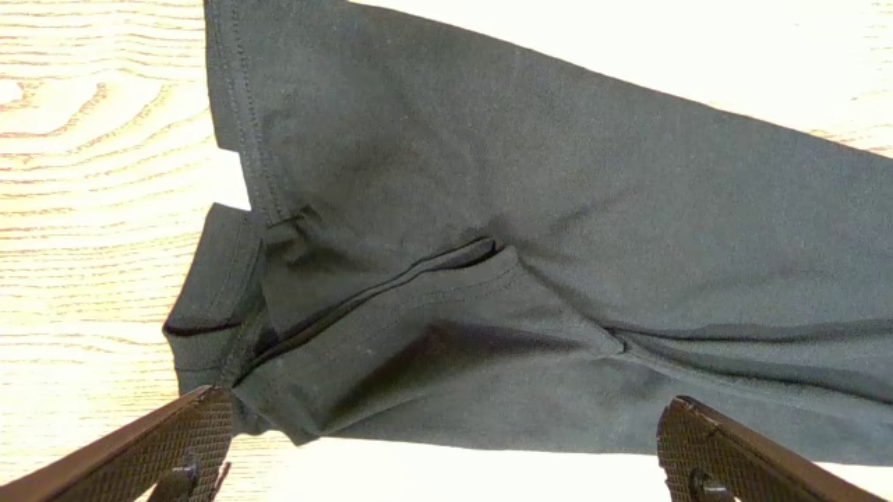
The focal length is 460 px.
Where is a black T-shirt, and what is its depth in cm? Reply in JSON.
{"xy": [540, 248], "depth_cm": 24.5}
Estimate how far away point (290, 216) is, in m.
0.24
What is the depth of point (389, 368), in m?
0.25
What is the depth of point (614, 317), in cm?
25.4
